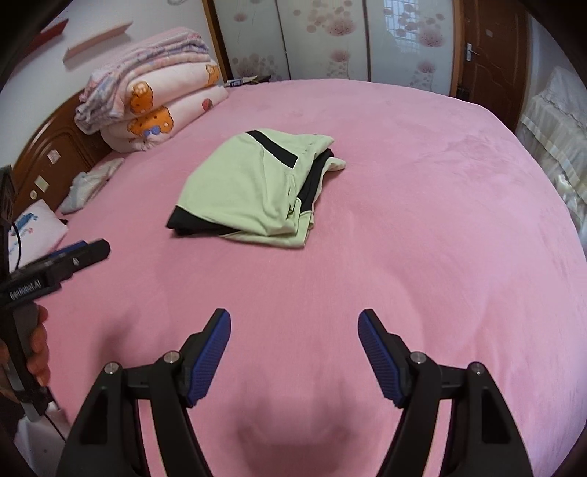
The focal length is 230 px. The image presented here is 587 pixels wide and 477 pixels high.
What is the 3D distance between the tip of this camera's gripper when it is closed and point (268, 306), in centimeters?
15.0

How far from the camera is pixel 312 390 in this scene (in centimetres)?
20.6

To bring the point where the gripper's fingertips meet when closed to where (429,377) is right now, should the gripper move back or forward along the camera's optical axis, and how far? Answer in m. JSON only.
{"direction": "back", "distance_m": 0.066}

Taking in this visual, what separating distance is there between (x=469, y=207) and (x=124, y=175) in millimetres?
1069

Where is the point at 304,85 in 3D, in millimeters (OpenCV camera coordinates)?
(62, -899, 951)

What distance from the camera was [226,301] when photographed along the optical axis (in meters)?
0.286

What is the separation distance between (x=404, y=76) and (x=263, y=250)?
1.942m

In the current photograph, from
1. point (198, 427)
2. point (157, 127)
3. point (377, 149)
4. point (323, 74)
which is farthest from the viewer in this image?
point (323, 74)

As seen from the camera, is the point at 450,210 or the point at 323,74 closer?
the point at 450,210

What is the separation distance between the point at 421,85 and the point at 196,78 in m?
1.686

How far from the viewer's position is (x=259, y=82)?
141.5cm

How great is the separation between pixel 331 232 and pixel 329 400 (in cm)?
23.1

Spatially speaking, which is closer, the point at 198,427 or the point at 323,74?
the point at 198,427

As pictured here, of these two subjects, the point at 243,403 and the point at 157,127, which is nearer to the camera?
the point at 243,403

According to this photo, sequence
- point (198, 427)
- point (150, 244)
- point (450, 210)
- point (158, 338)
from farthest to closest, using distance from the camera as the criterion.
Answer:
point (150, 244) > point (450, 210) > point (158, 338) > point (198, 427)

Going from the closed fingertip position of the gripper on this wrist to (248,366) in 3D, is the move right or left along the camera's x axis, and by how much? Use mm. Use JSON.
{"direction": "left", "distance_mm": 52}

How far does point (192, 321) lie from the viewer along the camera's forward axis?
0.274 meters

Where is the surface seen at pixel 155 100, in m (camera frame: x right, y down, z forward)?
(-0.575, -0.634, 0.635)

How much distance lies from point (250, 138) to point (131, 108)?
2.268 feet

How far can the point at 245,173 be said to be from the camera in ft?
1.262

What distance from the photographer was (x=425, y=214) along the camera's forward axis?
33.4cm

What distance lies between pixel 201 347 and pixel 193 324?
219mm

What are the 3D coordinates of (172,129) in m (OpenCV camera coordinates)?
(-0.531, -0.547, 0.775)

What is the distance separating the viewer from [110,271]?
362mm

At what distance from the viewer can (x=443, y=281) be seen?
9.90 inches

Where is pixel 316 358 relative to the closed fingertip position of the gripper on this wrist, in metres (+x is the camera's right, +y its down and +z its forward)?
(0.025, 0.080, 0.098)

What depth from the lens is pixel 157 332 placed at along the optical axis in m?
0.271
